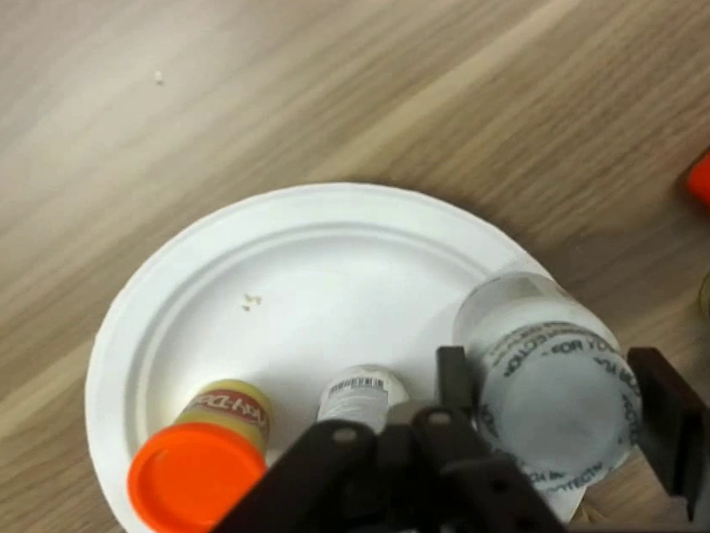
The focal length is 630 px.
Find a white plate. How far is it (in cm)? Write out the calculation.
Location: (309, 284)
Opposite edges: (91, 455), (465, 212)
Size in pixels = √((465 − 91)² + (455 − 212)²) = 446 px
True size ≈ 18.6 cm
Distance from the camera = focal length × true size ÷ size in pixels = 630 × 18.6 ÷ 446 = 26.3 cm
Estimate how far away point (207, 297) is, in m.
0.260
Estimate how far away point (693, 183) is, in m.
0.244
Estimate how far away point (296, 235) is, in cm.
24.8
